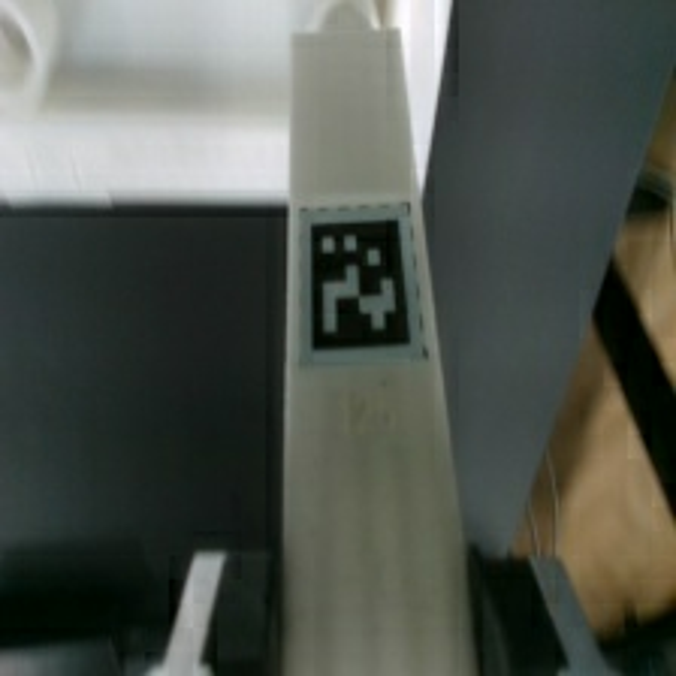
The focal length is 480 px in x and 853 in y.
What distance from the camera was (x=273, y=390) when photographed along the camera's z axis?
13.81 inches

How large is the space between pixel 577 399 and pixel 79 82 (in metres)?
1.455

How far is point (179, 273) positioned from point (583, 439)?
1.485 meters

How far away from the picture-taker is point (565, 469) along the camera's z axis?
5.060ft

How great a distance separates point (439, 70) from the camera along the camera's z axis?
9.63 inches

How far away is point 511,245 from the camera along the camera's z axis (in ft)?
1.077

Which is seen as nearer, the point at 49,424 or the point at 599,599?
the point at 49,424

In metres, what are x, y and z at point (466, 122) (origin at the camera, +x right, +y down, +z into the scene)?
(0.075, -0.072, 0.289)

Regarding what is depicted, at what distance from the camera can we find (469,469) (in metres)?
0.414

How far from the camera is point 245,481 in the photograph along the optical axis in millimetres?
384

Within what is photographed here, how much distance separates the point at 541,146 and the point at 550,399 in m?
0.140

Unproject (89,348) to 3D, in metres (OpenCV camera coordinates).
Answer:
(-0.168, 0.006, 0.316)

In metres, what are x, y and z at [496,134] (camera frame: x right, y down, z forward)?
(0.095, -0.069, 0.295)

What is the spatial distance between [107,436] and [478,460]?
295 mm

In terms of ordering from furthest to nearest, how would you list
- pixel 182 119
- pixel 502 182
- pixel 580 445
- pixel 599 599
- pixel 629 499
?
pixel 599 599 > pixel 629 499 > pixel 580 445 > pixel 502 182 > pixel 182 119

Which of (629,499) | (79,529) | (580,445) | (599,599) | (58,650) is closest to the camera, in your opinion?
(79,529)

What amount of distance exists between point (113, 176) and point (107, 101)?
0.087 ft

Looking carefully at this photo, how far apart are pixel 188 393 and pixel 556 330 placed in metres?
0.275

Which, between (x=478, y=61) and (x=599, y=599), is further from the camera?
(x=599, y=599)

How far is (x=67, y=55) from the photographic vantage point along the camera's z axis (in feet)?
0.799

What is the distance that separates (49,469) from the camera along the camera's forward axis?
35.2 cm

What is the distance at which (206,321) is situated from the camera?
32.0cm

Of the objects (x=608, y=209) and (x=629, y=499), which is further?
(x=629, y=499)
